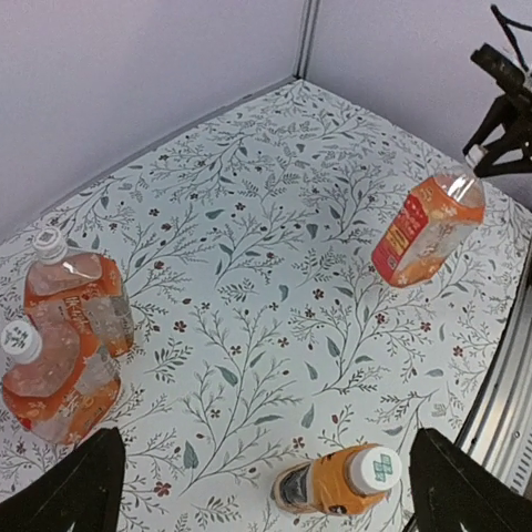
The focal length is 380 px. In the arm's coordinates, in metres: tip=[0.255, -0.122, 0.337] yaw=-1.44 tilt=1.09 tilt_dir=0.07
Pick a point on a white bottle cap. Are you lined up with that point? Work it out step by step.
White bottle cap: pixel (49, 243)
Where the gripper would land if it went straight down: (230, 491)
Offset right in the image ≈ -0.178 m
Offset up in the image ≈ 0.176 m
Image right, in the arm's axes = (cos(yaw), sin(yaw)) = (cos(-1.44), sin(-1.44)) = (0.130, -0.991)
Image up, in the arm's axes = (-sin(yaw), cos(yaw)) = (0.991, 0.130)
Move = offset right × image right + offset up × image up = -0.178 × (0.130, -0.991) + 0.176 × (0.991, 0.130) = (0.151, 0.199) m
New position = tip + move = (0.255, -0.122) + (0.151, 0.199) = (0.406, 0.077) m
Length of the move = √(0.151² + 0.199²) = 0.250 m
Lined up (within 0.02 m)? 0.250 ≥ 0.02, so no
